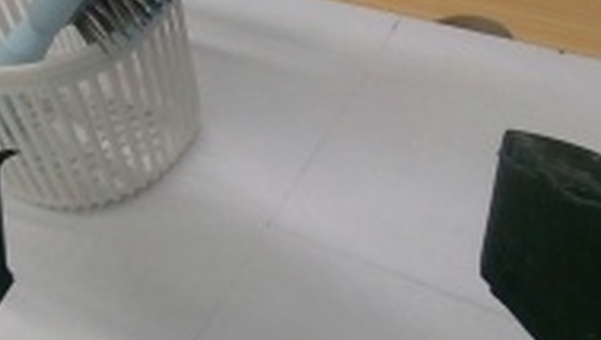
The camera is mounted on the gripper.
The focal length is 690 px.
Please tell me the depth of the small white slatted basket near column 58, row 93 as seen from the camera. Along the camera's viewing axis, the small white slatted basket near column 58, row 93 is 241 millimetres out.
The spot at column 405, row 33 or the spot at column 332, row 338: which one is farther away from the camera? In terms of distance to the camera, between the spot at column 405, row 33 and the spot at column 332, row 338 the larger belongs to the spot at column 405, row 33.
Where along the depth axis is the spot at column 516, row 84, counting from the camera? The spot at column 516, row 84 lies at roughly 344 millimetres from the camera.
Say which is nearer to the lens: the spot at column 11, row 322 or the spot at column 364, row 52. In the comparison between the spot at column 11, row 322 and the spot at column 364, row 52, the closer to the camera is the spot at column 11, row 322.
Work out how far the spot at column 389, row 36 is from the camera's viewpoint. From the look of it, the spot at column 389, row 36 is 373 millimetres from the camera.
How far into the scene is the spot at column 593, row 144, counting from the camera? The spot at column 593, row 144 has a depth from the camera of 318 millimetres.
